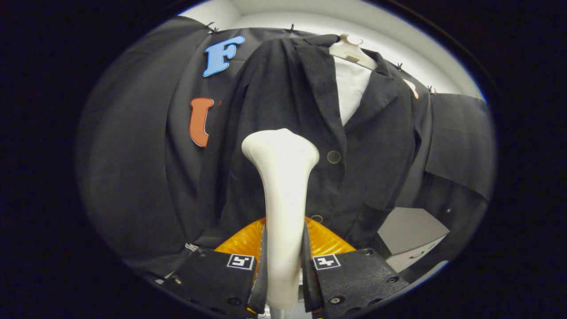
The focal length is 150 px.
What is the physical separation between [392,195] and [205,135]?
0.778 metres

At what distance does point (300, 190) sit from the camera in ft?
0.425

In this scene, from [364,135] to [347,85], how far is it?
0.105 meters

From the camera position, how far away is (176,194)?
2.399ft

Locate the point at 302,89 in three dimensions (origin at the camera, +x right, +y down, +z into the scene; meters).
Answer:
(0.024, -0.133, 0.193)

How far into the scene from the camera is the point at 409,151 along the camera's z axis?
224 millimetres

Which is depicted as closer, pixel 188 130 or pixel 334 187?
pixel 334 187

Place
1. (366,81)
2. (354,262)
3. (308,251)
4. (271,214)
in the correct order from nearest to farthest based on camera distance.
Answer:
(354,262)
(308,251)
(271,214)
(366,81)

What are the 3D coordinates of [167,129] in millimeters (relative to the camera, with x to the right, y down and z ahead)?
(-661, -226, 574)

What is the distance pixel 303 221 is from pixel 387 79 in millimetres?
324

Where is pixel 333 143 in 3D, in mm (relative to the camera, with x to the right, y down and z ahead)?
(65, -36, 196)

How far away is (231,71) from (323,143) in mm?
677

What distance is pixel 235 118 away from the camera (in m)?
0.218

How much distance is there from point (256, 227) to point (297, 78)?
238 millimetres

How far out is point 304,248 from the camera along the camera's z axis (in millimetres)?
89

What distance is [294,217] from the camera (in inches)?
4.57

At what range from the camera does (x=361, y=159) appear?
0.233 m

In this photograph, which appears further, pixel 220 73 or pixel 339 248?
pixel 220 73

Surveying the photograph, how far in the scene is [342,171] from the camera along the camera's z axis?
201 millimetres

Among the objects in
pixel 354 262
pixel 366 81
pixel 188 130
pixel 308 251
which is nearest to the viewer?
pixel 354 262

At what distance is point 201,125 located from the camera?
2.001 ft

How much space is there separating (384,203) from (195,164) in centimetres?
83.0

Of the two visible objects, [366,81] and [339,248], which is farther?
[366,81]
